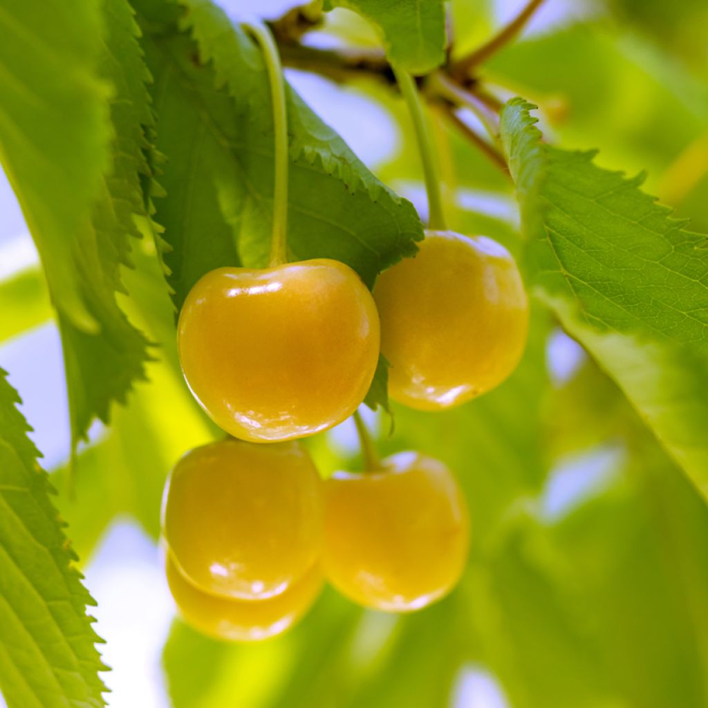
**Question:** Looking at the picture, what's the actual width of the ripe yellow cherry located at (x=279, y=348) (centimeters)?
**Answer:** around 2.2 cm

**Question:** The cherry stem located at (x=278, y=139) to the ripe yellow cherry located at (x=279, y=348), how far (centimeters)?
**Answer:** around 2.8 cm

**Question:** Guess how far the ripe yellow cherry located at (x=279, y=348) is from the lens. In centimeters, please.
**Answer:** around 15.7 cm

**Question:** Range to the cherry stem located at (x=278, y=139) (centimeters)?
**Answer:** around 17.0 cm

